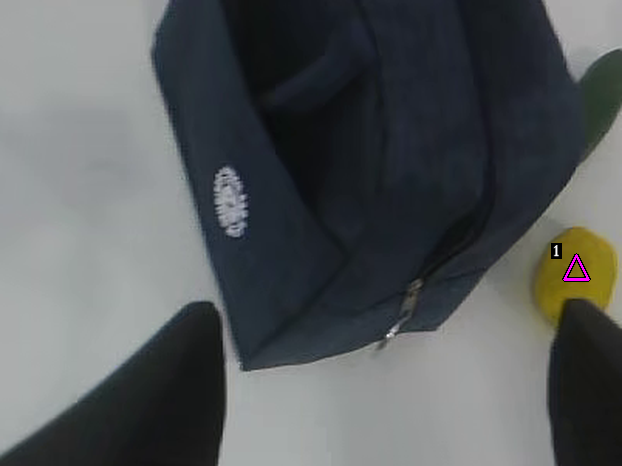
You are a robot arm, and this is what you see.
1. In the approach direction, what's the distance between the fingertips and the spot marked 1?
~0.307 meters
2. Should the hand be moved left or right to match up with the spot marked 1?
right
